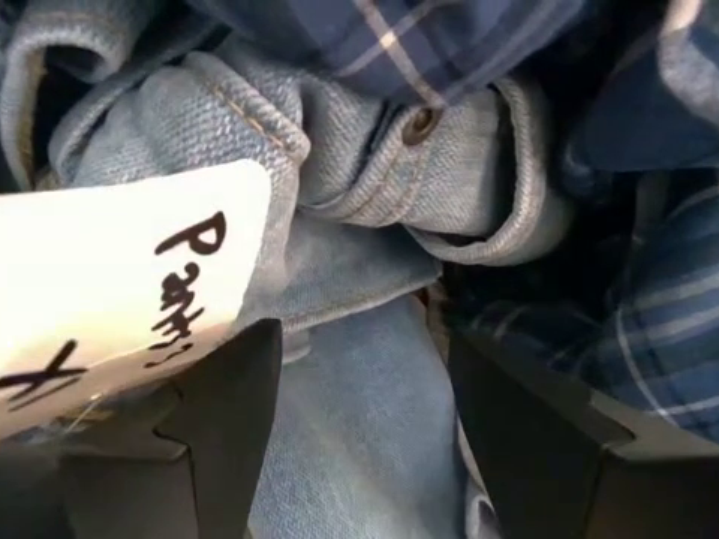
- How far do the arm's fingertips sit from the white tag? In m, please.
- 0.07 metres
